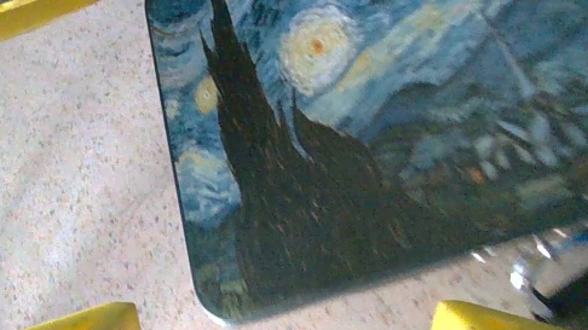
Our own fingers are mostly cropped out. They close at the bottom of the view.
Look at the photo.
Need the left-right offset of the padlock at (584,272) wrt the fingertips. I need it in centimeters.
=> 7.7 right
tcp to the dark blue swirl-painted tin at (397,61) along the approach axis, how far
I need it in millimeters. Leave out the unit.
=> 38
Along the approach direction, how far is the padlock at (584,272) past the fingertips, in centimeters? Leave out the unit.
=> 2.6
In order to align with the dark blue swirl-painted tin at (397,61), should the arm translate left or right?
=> right
